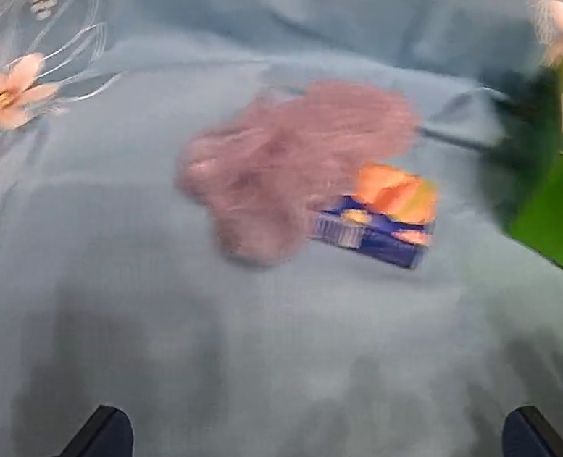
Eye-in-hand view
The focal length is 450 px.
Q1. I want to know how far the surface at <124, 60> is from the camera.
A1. The camera is 33.7 cm from the surface at <124, 60>.

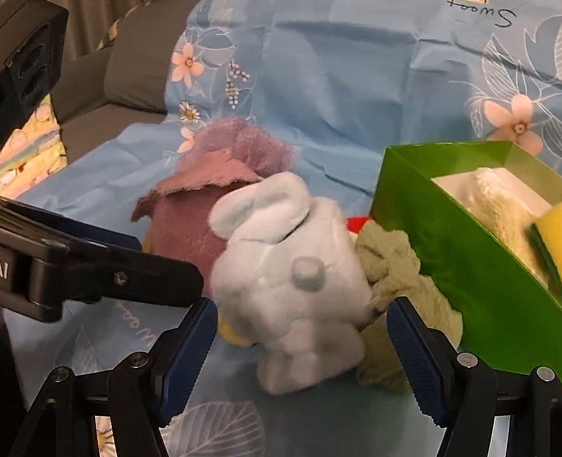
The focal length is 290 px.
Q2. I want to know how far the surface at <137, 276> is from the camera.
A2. The camera is 8.8 cm from the surface at <137, 276>.

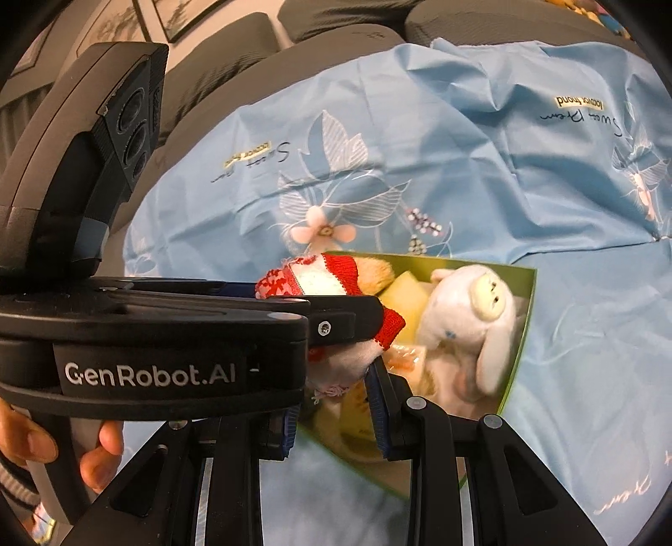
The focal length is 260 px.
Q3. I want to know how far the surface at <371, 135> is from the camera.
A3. The camera is 27.5 cm from the surface at <371, 135>.

